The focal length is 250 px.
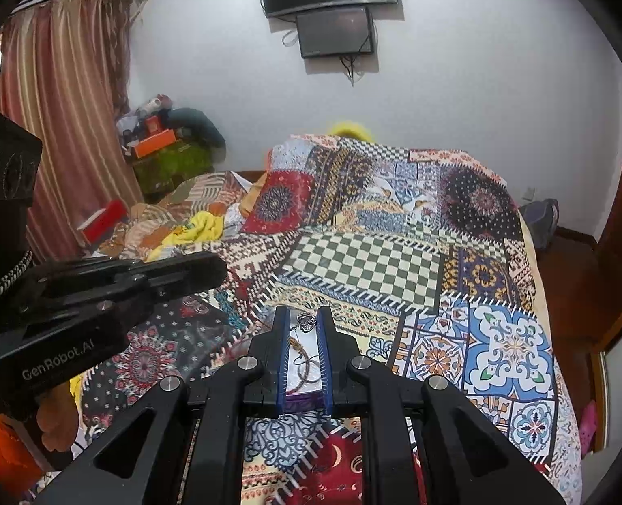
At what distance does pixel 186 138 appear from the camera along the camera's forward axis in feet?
4.569

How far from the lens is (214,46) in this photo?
1.138m

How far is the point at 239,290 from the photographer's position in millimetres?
328

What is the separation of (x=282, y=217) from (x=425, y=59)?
117.5 centimetres

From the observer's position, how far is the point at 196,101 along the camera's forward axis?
4.707 ft

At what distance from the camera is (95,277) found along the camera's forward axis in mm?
95

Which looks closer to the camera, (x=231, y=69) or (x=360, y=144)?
(x=360, y=144)

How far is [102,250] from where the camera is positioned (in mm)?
722

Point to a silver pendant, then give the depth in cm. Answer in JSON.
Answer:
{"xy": [306, 321], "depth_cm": 23.5}

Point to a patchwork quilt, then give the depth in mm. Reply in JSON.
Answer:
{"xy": [367, 264], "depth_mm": 330}

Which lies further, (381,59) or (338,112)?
(338,112)

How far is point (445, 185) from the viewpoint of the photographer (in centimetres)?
61.6

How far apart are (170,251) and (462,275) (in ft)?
1.602

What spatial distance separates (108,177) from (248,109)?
3.707 feet

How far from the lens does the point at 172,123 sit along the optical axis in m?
1.275

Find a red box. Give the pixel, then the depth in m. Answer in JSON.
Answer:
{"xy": [102, 222], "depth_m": 0.911}

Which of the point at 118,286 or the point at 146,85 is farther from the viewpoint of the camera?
the point at 146,85

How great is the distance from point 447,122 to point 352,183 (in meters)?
0.973

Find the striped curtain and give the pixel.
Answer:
(63, 119)

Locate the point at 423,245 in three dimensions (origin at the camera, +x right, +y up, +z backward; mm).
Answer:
(166, 11, -344)

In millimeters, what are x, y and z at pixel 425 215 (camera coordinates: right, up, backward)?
(277, 89, -555)
